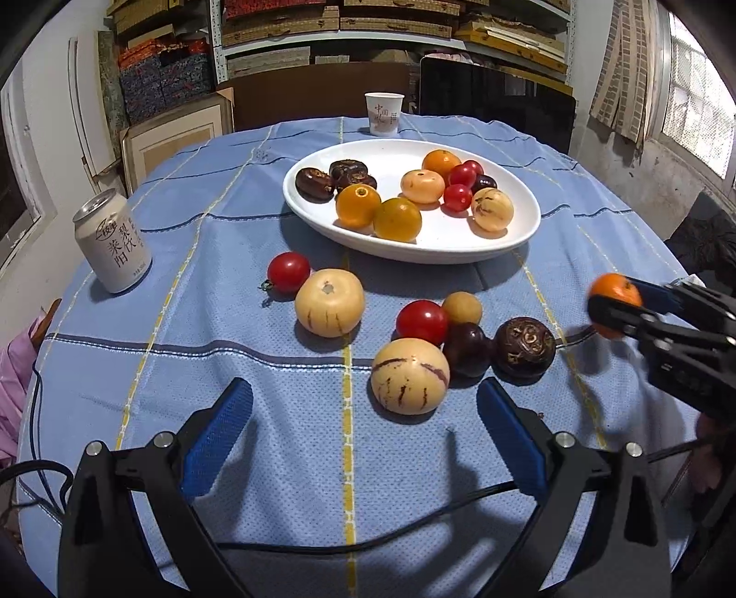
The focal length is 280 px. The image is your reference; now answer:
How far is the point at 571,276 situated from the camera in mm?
214

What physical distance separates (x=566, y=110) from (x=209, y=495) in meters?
1.965

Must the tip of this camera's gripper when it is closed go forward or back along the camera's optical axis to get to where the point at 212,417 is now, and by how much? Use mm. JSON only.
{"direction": "back", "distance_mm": 52}

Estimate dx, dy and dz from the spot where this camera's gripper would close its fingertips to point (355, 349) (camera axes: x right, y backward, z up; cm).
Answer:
(-0.5, -4.0, 0.7)

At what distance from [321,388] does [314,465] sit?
0.045m

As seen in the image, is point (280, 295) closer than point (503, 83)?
Yes

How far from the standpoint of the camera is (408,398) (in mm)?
125

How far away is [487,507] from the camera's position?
0.104 metres

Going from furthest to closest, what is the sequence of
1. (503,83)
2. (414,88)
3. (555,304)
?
(503,83)
(414,88)
(555,304)

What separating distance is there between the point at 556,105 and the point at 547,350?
1.728 meters

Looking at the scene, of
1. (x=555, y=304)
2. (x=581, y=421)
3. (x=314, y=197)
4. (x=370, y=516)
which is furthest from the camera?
(x=314, y=197)

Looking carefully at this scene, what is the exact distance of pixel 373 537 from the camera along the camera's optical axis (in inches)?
3.86

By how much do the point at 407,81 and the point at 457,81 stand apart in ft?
6.439

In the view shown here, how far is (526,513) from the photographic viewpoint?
0.098m

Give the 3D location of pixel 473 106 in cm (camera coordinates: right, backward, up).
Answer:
(111.3, -221.8, 200.8)

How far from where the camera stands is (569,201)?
0.323 m

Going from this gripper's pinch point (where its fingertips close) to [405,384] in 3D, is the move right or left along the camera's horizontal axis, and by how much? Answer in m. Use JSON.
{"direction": "right", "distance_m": 0.019}

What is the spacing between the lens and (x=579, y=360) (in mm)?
157

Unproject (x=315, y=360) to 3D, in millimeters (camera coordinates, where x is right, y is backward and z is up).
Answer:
(-29, -164, -34)

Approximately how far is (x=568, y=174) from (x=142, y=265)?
66.7cm

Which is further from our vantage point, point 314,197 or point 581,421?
point 314,197

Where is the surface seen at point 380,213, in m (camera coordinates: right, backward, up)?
(0.012, -0.203, 0.067)

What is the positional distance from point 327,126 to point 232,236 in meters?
0.410

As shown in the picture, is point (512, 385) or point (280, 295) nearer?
point (512, 385)

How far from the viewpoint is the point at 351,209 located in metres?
0.212

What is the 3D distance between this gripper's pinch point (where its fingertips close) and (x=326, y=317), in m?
0.041

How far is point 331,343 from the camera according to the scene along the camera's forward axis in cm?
17.2
